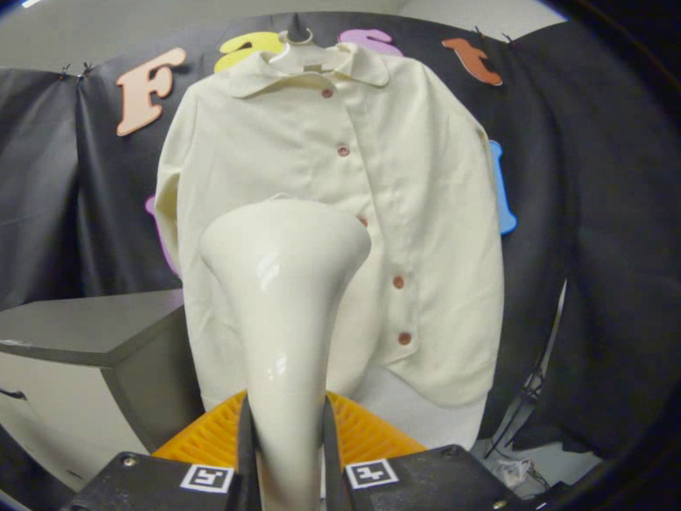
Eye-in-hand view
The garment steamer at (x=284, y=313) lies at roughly 4.9 inches from the camera.
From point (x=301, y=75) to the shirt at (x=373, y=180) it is 7.4 inches.
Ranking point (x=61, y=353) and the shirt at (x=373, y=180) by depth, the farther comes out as the shirt at (x=373, y=180).
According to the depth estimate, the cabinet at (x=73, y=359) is 5.5 inches from the camera.
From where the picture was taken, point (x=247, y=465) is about 2.6 inches away.
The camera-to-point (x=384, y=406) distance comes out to 11.8 inches.
